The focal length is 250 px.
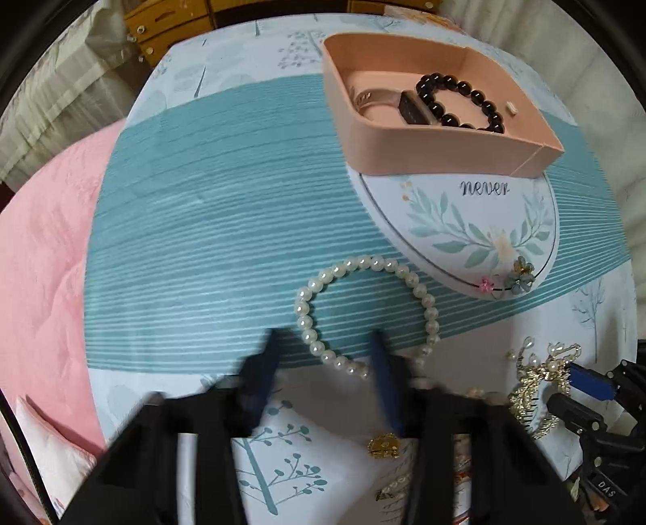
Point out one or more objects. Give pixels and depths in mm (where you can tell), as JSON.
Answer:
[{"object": "black bead bracelet", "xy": [436, 107]}, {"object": "watch", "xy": [409, 107], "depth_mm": 138}, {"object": "tablecloth", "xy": [226, 226], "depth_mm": 142}, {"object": "pink box", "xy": [363, 133], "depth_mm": 111}, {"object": "blue flower ornament", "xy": [521, 272], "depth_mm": 128}, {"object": "pearl bracelet", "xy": [430, 301]}]

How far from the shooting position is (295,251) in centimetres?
13.8

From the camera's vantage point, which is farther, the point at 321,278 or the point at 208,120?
the point at 208,120

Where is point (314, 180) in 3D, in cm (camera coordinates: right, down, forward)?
(-0.5, -5.8, 14.7)

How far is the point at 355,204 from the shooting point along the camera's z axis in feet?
0.47

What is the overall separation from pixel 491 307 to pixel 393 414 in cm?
10.6

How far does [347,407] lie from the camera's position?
0.396 feet

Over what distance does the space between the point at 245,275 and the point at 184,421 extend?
3.46 inches

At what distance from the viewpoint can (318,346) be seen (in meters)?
0.13

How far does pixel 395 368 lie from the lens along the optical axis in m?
0.09

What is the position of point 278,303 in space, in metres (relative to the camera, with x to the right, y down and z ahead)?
(-0.023, 0.016, 0.132)

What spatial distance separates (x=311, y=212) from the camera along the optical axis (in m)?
0.14

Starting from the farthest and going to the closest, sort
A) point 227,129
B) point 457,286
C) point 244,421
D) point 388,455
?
point 227,129 → point 457,286 → point 388,455 → point 244,421

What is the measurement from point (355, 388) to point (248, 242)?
0.10 meters

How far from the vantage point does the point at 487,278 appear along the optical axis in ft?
0.44

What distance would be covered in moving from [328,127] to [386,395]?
0.555 ft

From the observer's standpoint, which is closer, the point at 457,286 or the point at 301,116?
the point at 457,286

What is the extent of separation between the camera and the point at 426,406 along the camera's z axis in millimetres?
67
